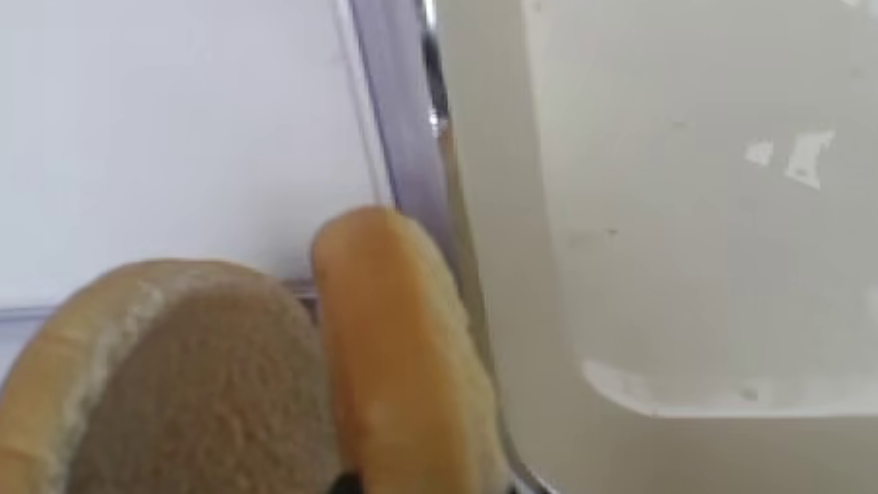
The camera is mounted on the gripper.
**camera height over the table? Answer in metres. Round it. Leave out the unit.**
0.16

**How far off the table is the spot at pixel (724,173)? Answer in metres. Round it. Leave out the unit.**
0.00

